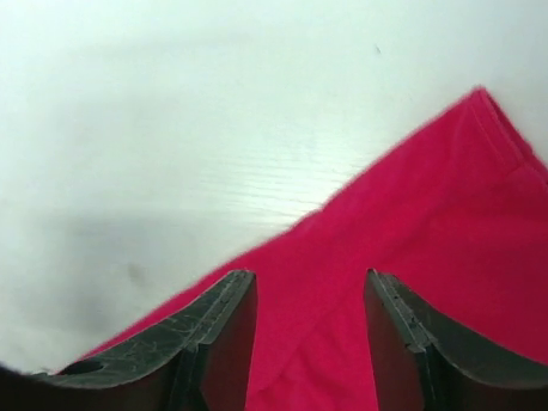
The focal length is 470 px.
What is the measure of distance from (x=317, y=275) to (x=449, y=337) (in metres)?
0.221

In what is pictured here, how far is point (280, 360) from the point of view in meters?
0.318

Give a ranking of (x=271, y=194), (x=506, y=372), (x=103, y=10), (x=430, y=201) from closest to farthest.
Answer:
(x=506, y=372), (x=430, y=201), (x=271, y=194), (x=103, y=10)

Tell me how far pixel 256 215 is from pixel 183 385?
0.259m

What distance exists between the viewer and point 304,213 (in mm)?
319

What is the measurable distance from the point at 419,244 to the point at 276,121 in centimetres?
12.7

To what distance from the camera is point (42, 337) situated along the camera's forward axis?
0.410 m

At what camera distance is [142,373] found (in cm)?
6.8

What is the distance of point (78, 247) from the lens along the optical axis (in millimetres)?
396

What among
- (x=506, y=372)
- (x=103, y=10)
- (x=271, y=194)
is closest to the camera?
(x=506, y=372)

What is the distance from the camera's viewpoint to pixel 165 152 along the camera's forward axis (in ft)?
1.192

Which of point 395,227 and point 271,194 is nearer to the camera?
point 395,227

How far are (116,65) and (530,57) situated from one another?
299 millimetres

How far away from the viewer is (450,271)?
0.906ft

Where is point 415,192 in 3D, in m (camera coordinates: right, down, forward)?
(0.088, -0.008, 0.286)

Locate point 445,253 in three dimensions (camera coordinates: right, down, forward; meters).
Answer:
(0.104, 0.029, 0.278)

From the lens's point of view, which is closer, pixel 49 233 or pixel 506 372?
pixel 506 372

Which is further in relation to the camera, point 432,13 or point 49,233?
point 49,233

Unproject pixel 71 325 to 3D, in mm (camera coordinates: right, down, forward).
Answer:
(-167, 99, 398)

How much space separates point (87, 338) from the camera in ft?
1.283

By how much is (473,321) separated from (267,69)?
0.701 feet

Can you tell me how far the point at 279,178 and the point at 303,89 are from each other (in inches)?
2.47

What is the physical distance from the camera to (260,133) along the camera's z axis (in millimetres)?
332
